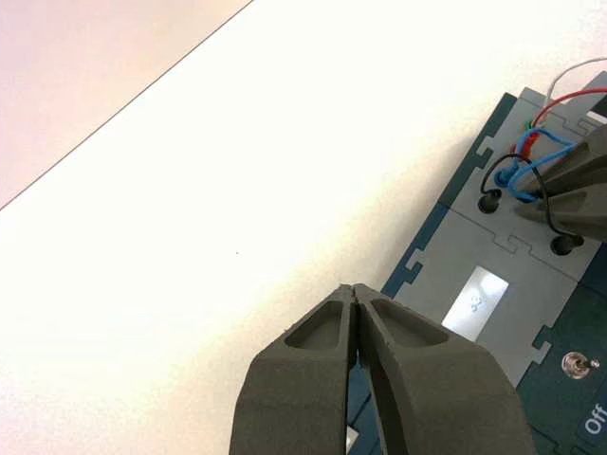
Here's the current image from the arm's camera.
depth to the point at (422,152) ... 40.1 cm
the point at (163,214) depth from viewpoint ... 45.1 cm
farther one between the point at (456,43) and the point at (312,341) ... the point at (456,43)
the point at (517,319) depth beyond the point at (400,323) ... 17.6 cm
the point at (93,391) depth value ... 43.0 cm
